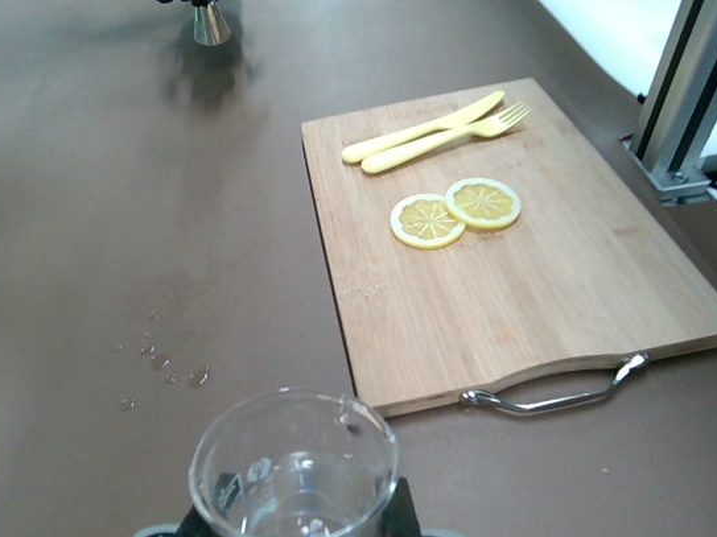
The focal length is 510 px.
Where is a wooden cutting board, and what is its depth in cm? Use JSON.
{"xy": [584, 286], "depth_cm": 33.5}
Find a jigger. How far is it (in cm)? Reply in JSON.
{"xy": [211, 27], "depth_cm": 69.3}
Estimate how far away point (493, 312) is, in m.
0.332
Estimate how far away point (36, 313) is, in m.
0.407
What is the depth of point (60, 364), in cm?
37.0
